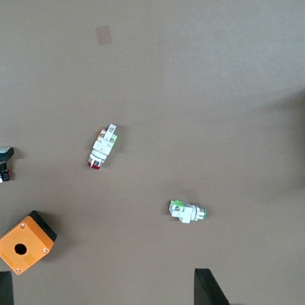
Can you confirm the orange box at (24, 242) lies to the right of the end effector? Write 1 for yes and 0 for no. Answer: 0
How much more must the gripper move forward for its fingers to be level with the orange box at (24, 242)? Answer: roughly 14.1 inches
